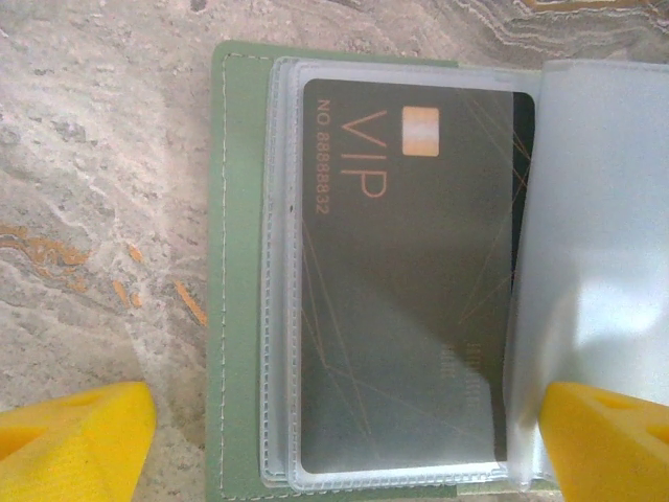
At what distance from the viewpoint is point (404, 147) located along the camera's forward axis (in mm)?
91

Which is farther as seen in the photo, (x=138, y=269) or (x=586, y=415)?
(x=138, y=269)

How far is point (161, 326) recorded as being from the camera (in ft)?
0.315

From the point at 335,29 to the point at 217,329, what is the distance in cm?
7.9

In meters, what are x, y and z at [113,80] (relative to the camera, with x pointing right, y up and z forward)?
(-0.055, 0.042, 0.098)

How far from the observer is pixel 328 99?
0.296ft

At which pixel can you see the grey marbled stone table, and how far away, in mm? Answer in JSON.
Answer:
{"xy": [94, 208], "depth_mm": 96}

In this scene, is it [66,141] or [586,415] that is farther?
[66,141]

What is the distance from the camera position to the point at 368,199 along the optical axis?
0.296 feet

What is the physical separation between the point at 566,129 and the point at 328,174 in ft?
0.180

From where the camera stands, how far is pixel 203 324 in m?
0.097

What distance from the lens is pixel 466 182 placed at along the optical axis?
92mm

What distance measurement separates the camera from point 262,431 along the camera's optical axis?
0.090 metres

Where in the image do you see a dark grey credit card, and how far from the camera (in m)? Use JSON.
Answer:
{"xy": [408, 314], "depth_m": 0.090}

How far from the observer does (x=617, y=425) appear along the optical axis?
0.068 metres

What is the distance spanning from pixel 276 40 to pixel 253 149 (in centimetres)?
3.2

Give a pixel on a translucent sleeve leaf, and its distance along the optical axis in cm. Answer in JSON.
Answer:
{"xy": [596, 240], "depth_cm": 9.2}

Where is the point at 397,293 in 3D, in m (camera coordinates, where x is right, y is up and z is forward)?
(0.013, -0.009, 0.090)

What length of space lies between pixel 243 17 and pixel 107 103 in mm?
39
